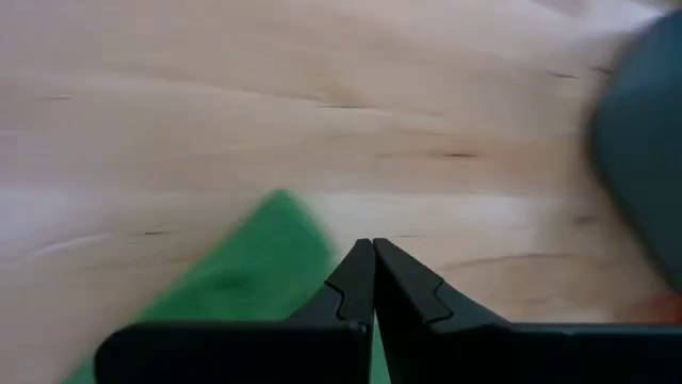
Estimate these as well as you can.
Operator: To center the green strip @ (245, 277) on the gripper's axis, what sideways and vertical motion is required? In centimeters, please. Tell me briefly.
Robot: Roughly 5.5 cm left and 3.4 cm down.
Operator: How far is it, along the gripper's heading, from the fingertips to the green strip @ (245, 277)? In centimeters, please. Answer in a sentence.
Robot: It's 3.8 cm.
